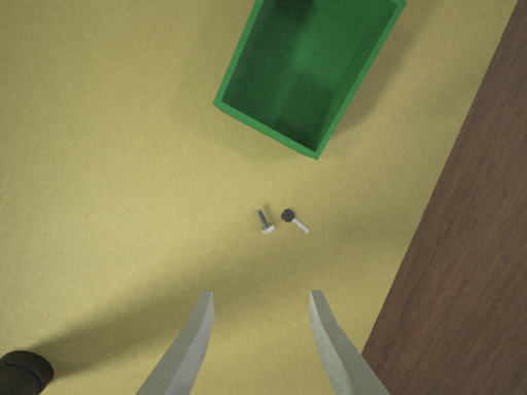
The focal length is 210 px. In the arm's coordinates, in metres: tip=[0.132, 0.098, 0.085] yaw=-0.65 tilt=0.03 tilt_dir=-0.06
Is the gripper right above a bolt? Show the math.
Bolt: at (264, 221)
Spot straight below the gripper: (257, 214)
Error right in the picture ≈ 0.008 m
Error up in the picture ≈ -0.011 m
Picture right, in the arm's axes = (cos(yaw), sin(yaw)) = (cos(-0.65), sin(-0.65)) = (0.796, -0.605)
Picture up, in the arm's axes = (-sin(yaw), cos(yaw)) = (0.605, 0.796)
Move = error right × picture right + error up × picture up = 0.008 × (0.796, -0.605) + (-0.011) × (0.605, 0.796) = (0.000, -0.014) m
Goal = tip + move = (0.132, 0.098) + (0.000, -0.014) = (0.132, 0.084) m
Distance to move = √(0.000² + (-0.014)²) = 0.014 m
Lined up (within 0.02 m)? 0.014 < 0.02, so yes
